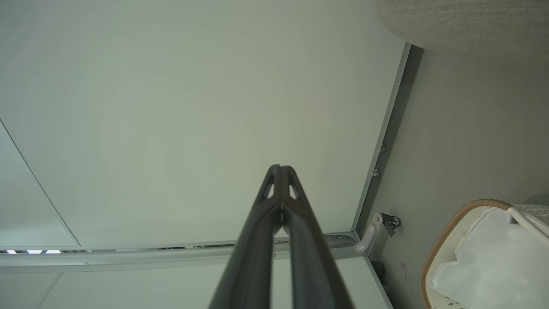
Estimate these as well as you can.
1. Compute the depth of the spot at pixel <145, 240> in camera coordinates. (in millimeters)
That's 854 millimetres.
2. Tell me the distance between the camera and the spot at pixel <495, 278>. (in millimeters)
About 367 millimetres.
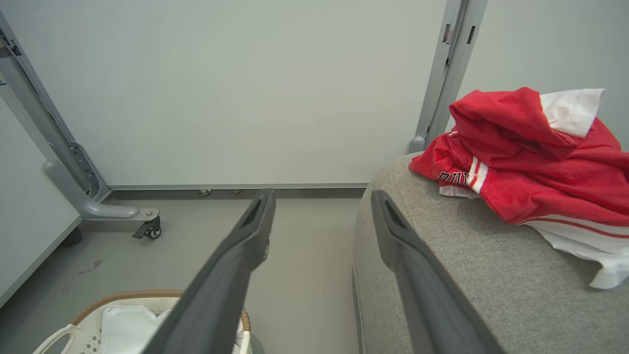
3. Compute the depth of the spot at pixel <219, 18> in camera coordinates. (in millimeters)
That's 498 millimetres.
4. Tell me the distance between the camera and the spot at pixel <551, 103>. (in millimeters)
About 231 millimetres.
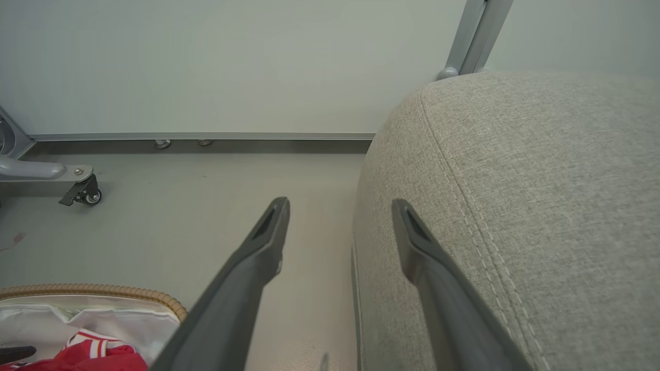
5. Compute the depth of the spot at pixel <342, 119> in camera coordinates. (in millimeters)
That's 583 millimetres.
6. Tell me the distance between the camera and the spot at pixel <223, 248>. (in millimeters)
About 489 millimetres.
